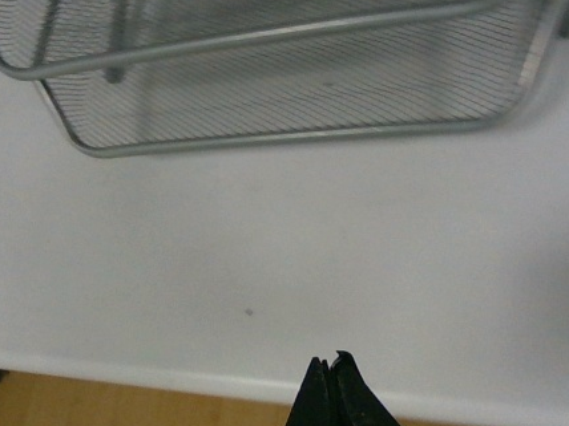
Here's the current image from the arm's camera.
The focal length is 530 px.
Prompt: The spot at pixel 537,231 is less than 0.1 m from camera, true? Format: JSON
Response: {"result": false}

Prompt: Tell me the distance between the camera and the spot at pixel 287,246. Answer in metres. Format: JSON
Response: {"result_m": 0.290}

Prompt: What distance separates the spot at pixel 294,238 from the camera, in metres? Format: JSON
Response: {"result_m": 0.291}

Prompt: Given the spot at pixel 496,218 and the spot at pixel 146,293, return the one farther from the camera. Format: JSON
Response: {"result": "spot at pixel 146,293"}

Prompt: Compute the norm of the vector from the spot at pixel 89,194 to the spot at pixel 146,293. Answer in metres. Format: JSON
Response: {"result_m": 0.087}

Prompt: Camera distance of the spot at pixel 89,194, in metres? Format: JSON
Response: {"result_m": 0.348}

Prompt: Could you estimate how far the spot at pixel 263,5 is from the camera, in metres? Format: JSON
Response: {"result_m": 0.354}

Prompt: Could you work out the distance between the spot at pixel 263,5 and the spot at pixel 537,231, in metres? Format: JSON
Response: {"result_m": 0.220}

